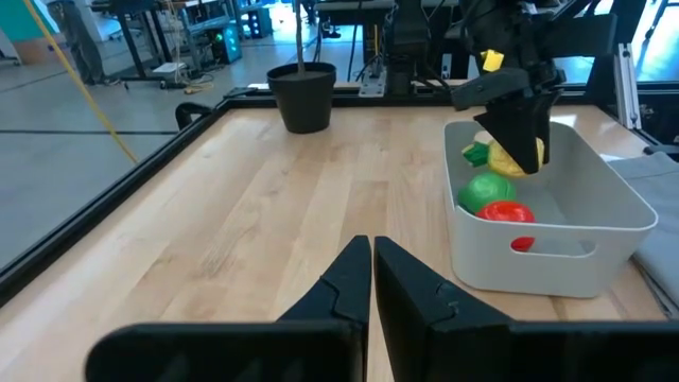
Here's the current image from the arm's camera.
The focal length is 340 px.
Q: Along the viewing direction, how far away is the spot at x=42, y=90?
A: Maybe 4215 millimeters.
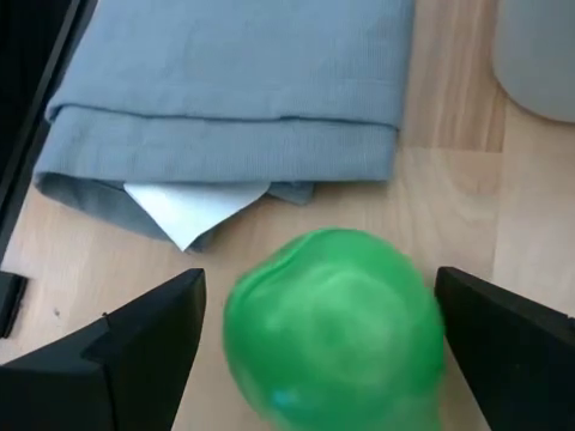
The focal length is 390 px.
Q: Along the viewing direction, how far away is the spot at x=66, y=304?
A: Maybe 146 millimeters.
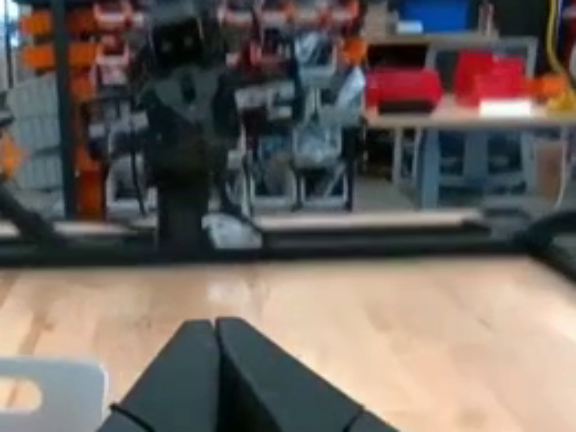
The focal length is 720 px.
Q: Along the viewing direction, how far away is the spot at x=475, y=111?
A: Maybe 2822 millimeters.
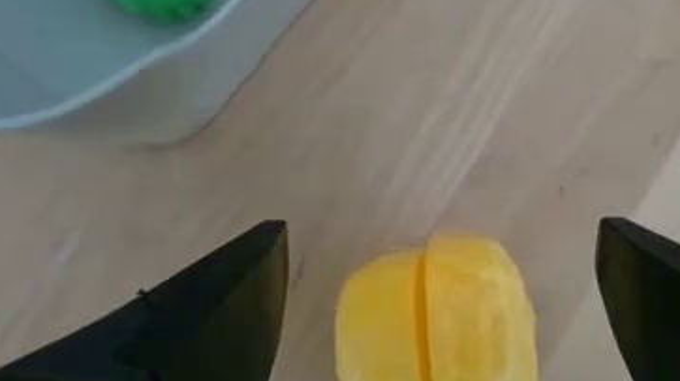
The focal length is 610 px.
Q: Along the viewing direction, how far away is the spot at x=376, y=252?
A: Maybe 172 millimeters.
